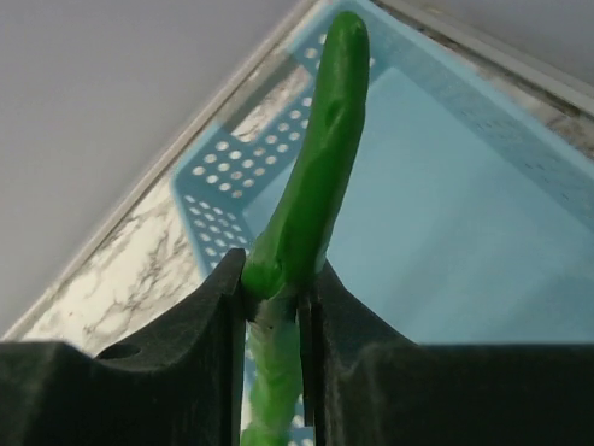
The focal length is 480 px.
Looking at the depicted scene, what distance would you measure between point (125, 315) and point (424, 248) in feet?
1.069

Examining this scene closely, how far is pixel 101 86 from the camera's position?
0.489 metres

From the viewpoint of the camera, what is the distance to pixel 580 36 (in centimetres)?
30.0

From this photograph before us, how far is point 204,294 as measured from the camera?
4.14 inches

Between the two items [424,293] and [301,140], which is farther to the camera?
[301,140]

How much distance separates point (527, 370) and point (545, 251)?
282mm

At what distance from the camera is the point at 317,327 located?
0.293ft

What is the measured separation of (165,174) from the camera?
1.806ft

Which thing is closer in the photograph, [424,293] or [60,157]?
[424,293]

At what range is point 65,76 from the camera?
1.524ft

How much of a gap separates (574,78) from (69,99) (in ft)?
1.499

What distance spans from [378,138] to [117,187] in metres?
0.350

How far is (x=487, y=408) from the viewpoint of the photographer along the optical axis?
32 millimetres

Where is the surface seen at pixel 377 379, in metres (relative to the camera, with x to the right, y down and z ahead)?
(0.006, 0.011, 0.034)

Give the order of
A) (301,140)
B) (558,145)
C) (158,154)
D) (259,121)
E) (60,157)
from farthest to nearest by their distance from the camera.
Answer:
(158,154), (60,157), (259,121), (301,140), (558,145)

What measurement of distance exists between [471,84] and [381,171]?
123 millimetres

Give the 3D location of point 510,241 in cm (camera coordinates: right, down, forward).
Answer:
(13.3, 1.2, 29.6)

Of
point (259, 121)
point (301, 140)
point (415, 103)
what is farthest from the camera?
point (259, 121)

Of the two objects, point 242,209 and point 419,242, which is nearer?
point 419,242

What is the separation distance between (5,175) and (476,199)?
0.470m

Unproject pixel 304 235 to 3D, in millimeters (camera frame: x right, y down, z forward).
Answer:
(1, 2, 95)

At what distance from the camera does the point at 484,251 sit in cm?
30.3

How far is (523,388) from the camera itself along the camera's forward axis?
1.29 inches
